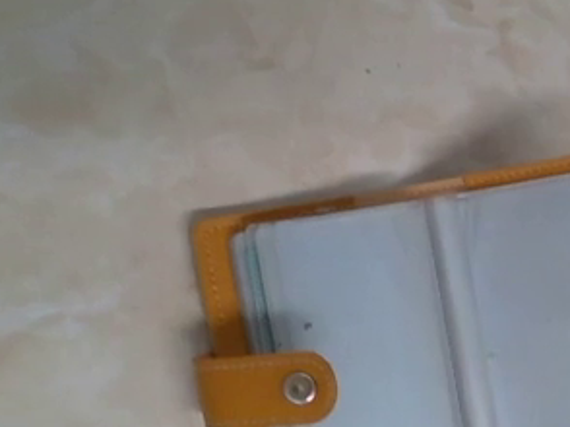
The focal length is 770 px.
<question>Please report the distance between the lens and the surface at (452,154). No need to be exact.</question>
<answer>11 inches.</answer>
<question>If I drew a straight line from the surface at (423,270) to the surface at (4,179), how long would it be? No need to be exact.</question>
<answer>5 inches.</answer>
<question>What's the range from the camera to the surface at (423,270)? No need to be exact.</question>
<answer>10 inches.</answer>
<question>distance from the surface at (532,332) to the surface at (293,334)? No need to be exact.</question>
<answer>3 inches.</answer>
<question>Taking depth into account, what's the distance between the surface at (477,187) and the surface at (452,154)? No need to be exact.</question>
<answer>1 inch.</answer>
